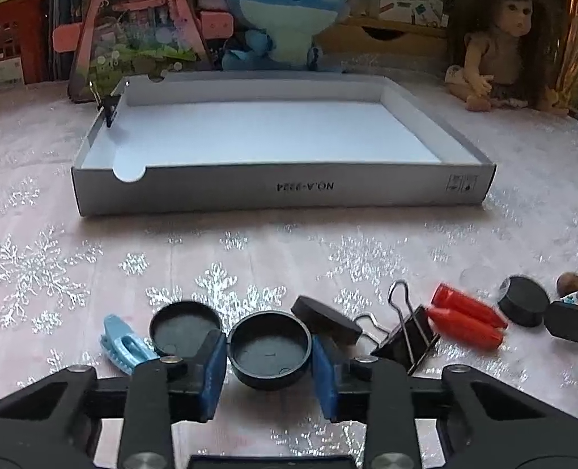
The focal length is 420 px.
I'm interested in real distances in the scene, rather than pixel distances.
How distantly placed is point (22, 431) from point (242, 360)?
105mm

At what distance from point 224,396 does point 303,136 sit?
0.274 metres

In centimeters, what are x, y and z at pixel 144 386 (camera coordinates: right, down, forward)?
(-3.1, 3.3, 8.4)

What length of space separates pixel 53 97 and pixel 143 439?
51.4 centimetres

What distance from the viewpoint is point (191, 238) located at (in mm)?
249

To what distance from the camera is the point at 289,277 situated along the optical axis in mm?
229

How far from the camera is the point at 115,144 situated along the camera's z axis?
33.5cm

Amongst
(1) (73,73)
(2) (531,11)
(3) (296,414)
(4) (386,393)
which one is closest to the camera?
(4) (386,393)

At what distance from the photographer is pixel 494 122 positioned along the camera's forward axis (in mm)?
496

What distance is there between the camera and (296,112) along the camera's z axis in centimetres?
43.2

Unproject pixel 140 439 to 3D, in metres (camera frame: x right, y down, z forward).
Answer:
(-0.026, 0.036, 0.064)

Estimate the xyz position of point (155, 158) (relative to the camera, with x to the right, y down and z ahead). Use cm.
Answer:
(-10.7, -6.2, 32.5)

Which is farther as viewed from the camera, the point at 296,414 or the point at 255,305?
the point at 255,305

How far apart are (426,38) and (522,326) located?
55.4 centimetres

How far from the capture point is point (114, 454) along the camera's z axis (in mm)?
134

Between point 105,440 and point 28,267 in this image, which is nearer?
point 105,440

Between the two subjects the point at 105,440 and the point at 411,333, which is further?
the point at 411,333

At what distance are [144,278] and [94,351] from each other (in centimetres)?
5.4

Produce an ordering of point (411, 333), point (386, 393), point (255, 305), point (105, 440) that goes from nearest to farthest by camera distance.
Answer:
point (386, 393) → point (105, 440) → point (411, 333) → point (255, 305)

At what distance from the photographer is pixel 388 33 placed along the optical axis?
0.602 m

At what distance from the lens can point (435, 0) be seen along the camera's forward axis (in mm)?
588

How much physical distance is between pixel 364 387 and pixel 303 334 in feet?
0.212

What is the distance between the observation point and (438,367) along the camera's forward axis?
18.7 centimetres
